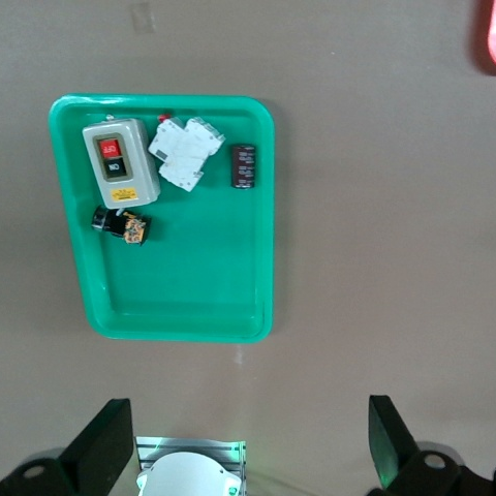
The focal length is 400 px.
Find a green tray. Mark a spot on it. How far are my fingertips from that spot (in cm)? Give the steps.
Where the fingertips would meet: pixel (253, 403), depth ~ 16.4 cm
Green tray: pixel (197, 283), depth ~ 57.1 cm
Forward = object depth - fingertip depth = 57.1 - 16.4 = 40.7 cm
Right of the fingertips ~ -10.4 cm
Down from the fingertips ~ -1.8 cm
Distance = sqrt(forward**2 + right**2 + down**2) = sqrt(40.7**2 + (-10.4)**2 + (-1.8)**2) = 42.0 cm
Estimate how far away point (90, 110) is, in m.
0.468
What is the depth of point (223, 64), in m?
0.458
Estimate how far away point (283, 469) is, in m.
0.721
